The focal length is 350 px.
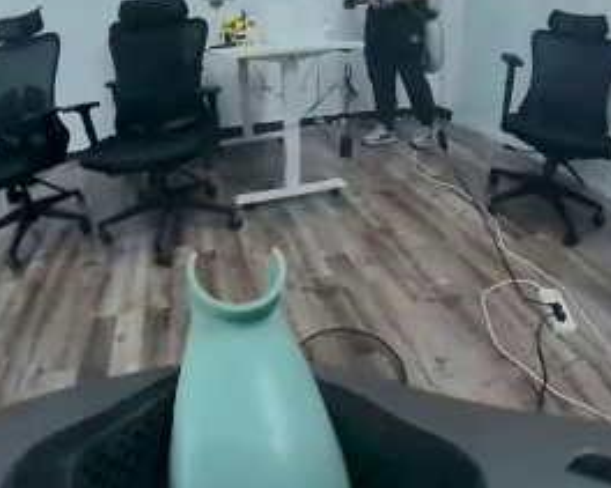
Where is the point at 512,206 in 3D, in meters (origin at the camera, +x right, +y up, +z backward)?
(1.104, 0.170, -1.787)

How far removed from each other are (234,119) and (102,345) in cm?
208.1

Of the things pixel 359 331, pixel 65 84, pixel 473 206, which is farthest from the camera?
pixel 65 84

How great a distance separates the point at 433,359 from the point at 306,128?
2.210 m

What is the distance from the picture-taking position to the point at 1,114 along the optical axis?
4.233 ft

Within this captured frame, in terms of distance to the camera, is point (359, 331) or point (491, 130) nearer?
point (359, 331)

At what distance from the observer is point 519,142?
96.76 inches

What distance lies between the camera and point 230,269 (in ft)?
4.434

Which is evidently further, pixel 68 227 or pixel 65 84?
pixel 65 84

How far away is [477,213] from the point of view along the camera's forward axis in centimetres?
172.1

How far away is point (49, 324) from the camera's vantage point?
1.036 m

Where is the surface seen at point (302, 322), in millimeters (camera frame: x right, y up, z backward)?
(-8, -257, -1150)

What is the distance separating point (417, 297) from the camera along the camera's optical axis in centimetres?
125.3

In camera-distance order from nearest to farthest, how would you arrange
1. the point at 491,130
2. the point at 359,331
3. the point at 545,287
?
the point at 359,331 → the point at 545,287 → the point at 491,130

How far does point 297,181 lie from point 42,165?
122.8cm

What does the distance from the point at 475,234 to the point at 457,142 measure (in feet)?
4.267

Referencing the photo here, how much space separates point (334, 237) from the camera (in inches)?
61.00

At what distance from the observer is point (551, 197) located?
63.88 inches

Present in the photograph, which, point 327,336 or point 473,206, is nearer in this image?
point 327,336

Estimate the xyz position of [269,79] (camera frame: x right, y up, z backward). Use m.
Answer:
(-0.243, 1.245, -2.461)

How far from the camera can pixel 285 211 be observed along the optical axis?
5.602ft

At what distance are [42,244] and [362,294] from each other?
1.487 meters

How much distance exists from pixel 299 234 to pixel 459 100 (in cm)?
233.2
